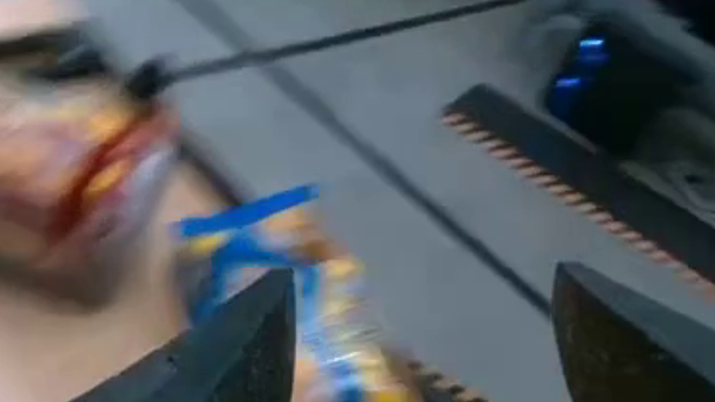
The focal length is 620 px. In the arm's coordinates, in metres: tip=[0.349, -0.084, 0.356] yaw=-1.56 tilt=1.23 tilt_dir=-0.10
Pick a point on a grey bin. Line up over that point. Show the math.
Grey bin: pixel (31, 191)
Going straight down, the gripper lands: below the picture
Error right in the picture ≈ -0.184 m
Error up in the picture ≈ 0.280 m
Picture right, in the arm's axes = (cos(yaw), sin(yaw)) = (cos(-1.56), sin(-1.56)) = (0.011, -1.000)
Picture up, in the arm's axes = (-sin(yaw), cos(yaw)) = (1.000, 0.011)
Move = error right · picture right + error up · picture up = -0.184 · (0.011, -1.000) + 0.280 · (1.000, 0.011) = (0.278, 0.187) m
New position = tip + move = (0.349, -0.084) + (0.278, 0.187) = (0.627, 0.103) m
Distance to move = √(0.278² + 0.187²) = 0.335 m
Lined up before moving (within 0.02 m)? 0.335 ≥ 0.02, so no
